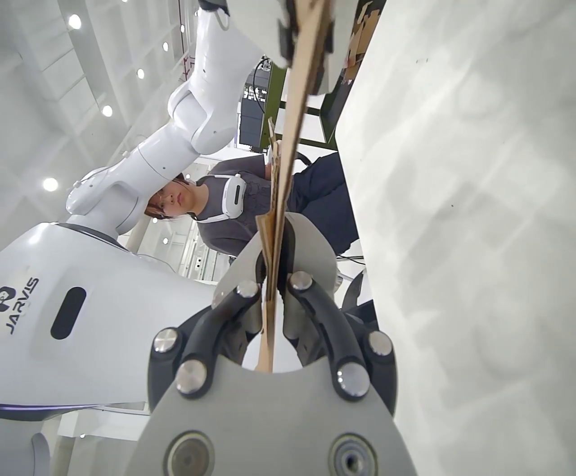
> So how far away from us is point [49, 272] in this picture, in inches? Digits only.
10.8
> Tell me if point [425, 331] is beyond 5 inches from the camera. (yes/no)
yes
> Tell me by how much point [382, 160] is farther from the camera than point [250, 251]. In inches, please. Digits only.
9.7
> Distance of point [111, 121] from the lens, in inches? Digits only.
181.6
> Give the depth of point [458, 102] relative to the camera. In inches, please. Digits only.
8.5
> What's the 3D distance point [111, 121] to point [454, 75], in inches? Digits only.
248.8
> Point [454, 75]: more than 4 inches from the lens or not? (yes/no)
yes
> Estimate the distance that separates point [49, 272] and point [250, 251]. In inches, please. Digits only.
13.8
